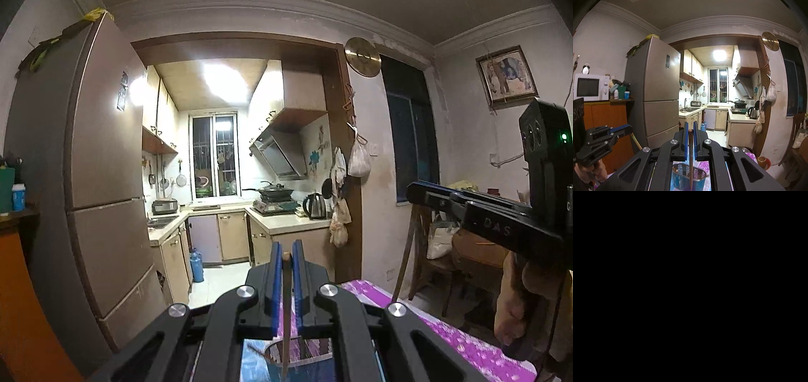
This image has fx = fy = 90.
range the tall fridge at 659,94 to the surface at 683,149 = 901 mm.
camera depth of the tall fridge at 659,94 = 913 mm.
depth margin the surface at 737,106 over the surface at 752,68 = 673 mm.
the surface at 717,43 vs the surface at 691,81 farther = The surface at 691,81.
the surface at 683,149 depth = 74 mm.
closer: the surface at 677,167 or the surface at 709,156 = The surface at 709,156.
